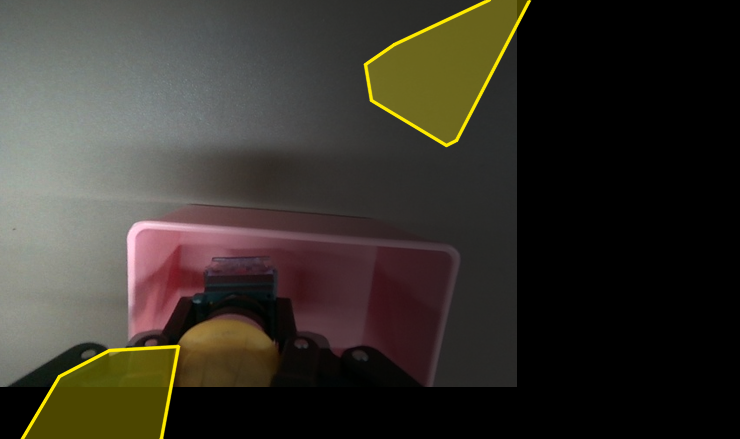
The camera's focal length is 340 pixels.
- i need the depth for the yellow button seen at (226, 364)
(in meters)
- Approx. 0.112 m
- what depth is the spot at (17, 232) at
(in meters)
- Approx. 0.212 m
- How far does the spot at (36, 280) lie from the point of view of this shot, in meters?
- Approx. 0.218 m
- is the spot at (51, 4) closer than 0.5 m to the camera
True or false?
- True
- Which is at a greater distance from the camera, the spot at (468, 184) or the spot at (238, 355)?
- The spot at (468, 184)
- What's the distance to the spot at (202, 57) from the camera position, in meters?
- Approx. 0.197 m
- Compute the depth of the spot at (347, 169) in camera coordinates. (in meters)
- Approx. 0.211 m
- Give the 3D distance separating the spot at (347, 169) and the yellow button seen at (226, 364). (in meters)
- Approx. 0.139 m
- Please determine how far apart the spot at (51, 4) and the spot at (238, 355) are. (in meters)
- Approx. 0.210 m
